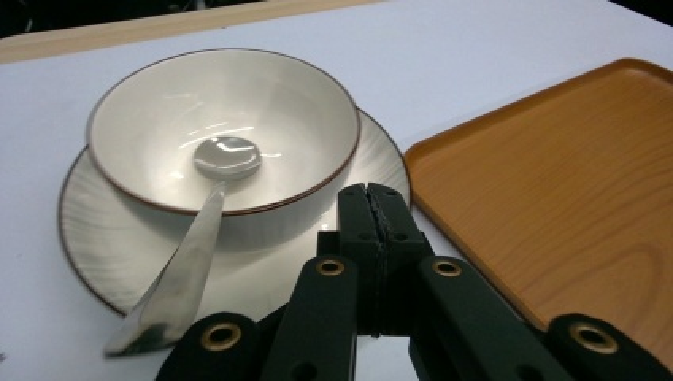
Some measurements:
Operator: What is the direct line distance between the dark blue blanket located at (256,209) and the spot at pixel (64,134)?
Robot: I don't see any dark blue blanket in this image.
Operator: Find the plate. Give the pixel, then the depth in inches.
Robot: (80,230), 6.4 inches
